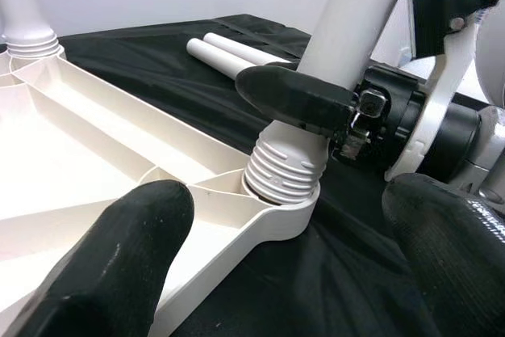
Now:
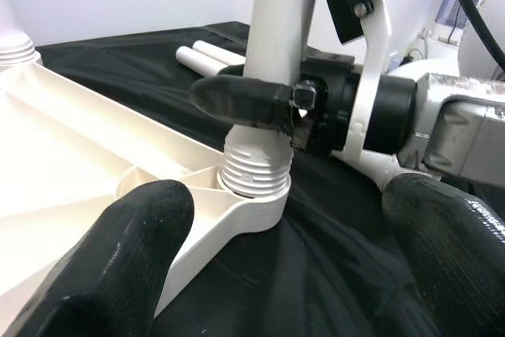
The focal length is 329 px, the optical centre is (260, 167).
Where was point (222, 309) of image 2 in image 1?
[242, 320]
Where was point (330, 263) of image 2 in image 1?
[356, 271]
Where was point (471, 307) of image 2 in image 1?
on the gripper
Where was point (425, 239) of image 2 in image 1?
on the gripper
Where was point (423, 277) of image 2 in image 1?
on the gripper
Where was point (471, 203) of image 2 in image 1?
on the gripper
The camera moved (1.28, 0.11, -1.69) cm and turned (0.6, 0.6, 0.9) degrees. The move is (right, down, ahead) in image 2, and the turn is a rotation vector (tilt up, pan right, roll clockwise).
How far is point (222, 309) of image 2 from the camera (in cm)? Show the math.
In image 1: (242, 320)
Lens distortion: small
Corrected for the turn = (242, 320) rotated by (-0.6, -0.6, -0.9) degrees = (241, 325)
Parallax in x = 241 - 222 = 19 px
Pixels from centre = 241 - 260 = -19 px
Depth = (focal length * move right - pixels from centre * move ahead) / parallax = (329 * 1.28 - (-19) * (-1.69)) / 19 = (421.12 - 32.11) / 19 = 389.01 / 19 = 20.5 cm
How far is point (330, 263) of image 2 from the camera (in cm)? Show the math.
In image 1: (356, 271)
Lens distortion: small
Corrected for the turn = (356, 271) rotated by (-0.6, -0.6, -0.9) degrees = (354, 273)
Parallax in x = 354 - 330 = 24 px
Pixels from centre = 354 - 260 = 94 px
Depth = (focal length * move right - pixels from centre * move ahead) / parallax = (329 * 1.28 - 94 * (-1.69)) / 24 = (421.12 - (-158.86)) / 24 = 579.98 / 24 = 24.2 cm
